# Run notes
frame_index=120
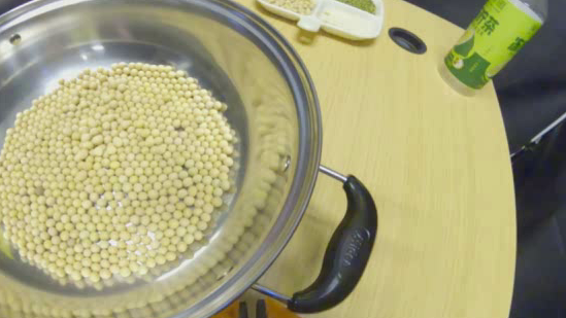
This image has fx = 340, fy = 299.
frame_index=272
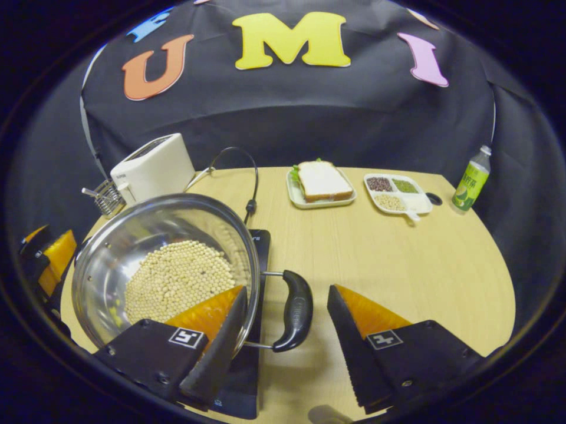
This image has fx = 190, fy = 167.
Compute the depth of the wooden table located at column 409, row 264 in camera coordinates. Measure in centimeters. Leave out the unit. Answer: 26.9
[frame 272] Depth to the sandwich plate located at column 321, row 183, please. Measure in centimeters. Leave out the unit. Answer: 40.6
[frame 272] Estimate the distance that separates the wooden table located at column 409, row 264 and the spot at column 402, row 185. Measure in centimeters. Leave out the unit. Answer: 26.7
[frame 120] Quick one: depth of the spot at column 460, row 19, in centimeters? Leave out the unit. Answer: 58.3
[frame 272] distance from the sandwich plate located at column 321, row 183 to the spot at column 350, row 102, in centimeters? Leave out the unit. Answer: 35.8
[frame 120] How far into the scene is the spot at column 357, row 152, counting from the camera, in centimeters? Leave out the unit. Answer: 27.2
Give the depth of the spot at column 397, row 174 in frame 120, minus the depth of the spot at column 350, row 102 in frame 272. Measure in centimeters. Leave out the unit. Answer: -21.1
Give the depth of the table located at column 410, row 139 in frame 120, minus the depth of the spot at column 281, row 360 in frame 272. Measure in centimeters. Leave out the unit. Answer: 12.0
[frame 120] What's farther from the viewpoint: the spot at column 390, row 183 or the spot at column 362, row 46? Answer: spot at column 362, row 46
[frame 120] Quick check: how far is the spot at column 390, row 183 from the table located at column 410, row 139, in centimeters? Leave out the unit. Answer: 6.3
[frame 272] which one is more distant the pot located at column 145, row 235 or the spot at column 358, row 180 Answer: spot at column 358, row 180
